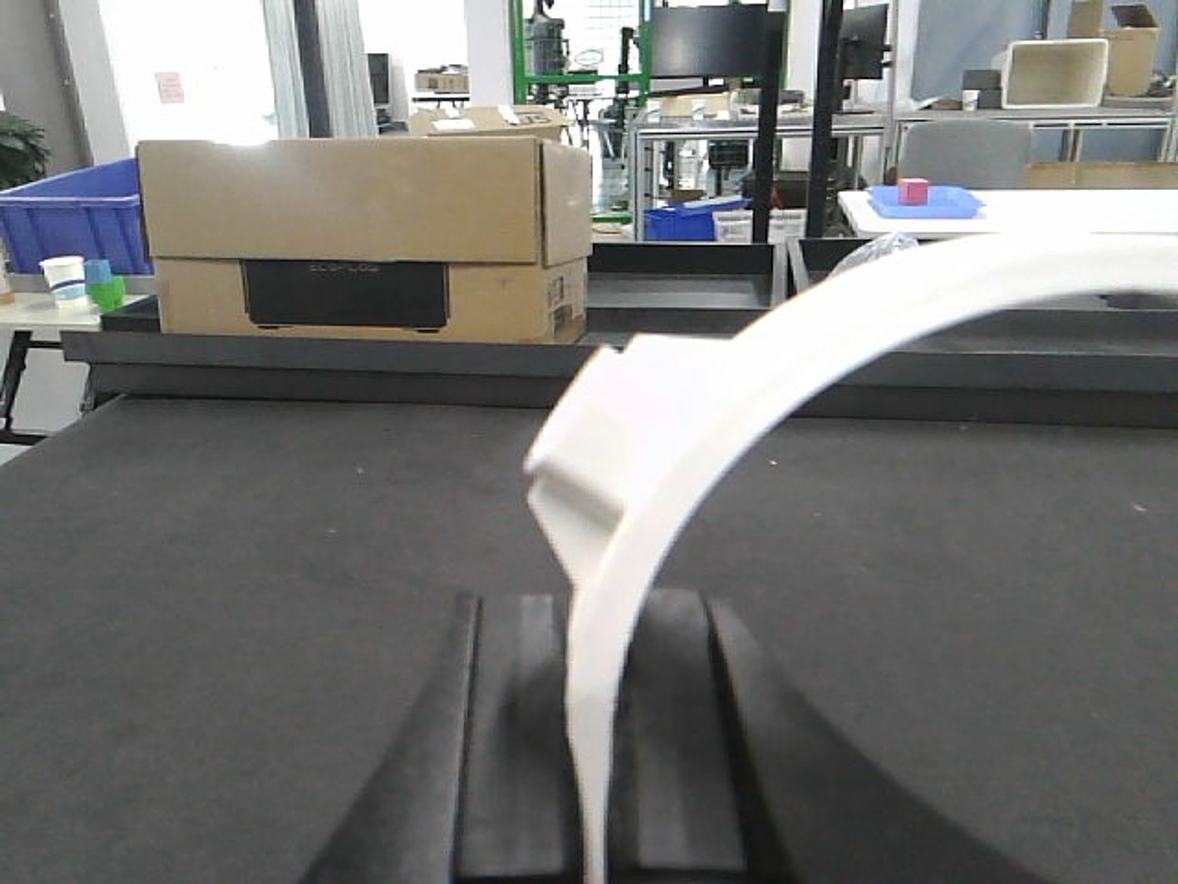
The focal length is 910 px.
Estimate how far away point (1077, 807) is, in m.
0.481
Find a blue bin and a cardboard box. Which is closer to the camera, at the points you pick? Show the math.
Blue bin: at (83, 212), depth: about 161.5 cm
Cardboard box: at (313, 238), depth: about 99.7 cm
Depths: 99.7 < 161.5
Answer: cardboard box
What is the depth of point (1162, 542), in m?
0.711
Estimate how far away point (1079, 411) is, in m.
0.903
